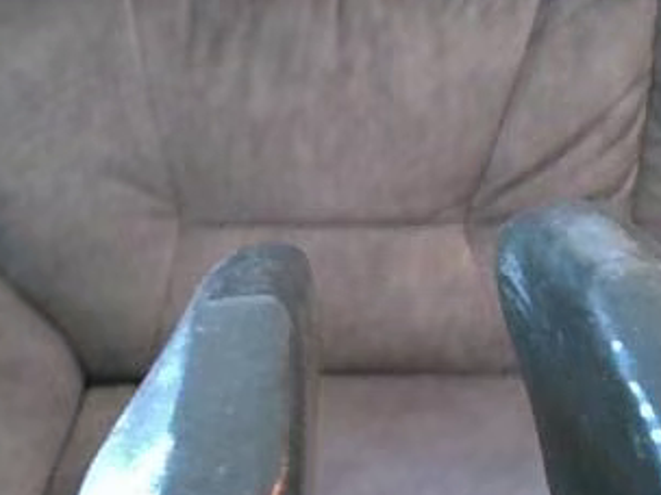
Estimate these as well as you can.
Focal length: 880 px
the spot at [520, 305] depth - 0.091 m
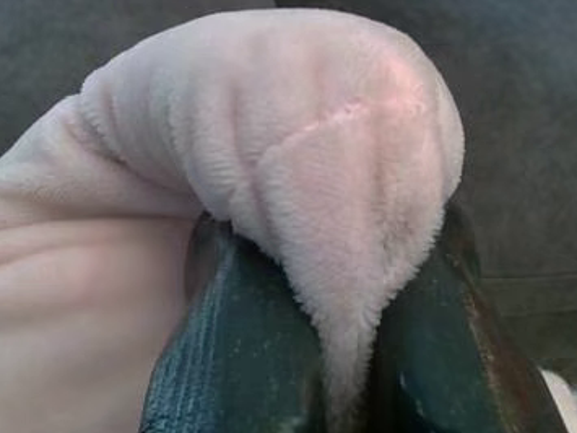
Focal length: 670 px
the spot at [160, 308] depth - 0.110 m
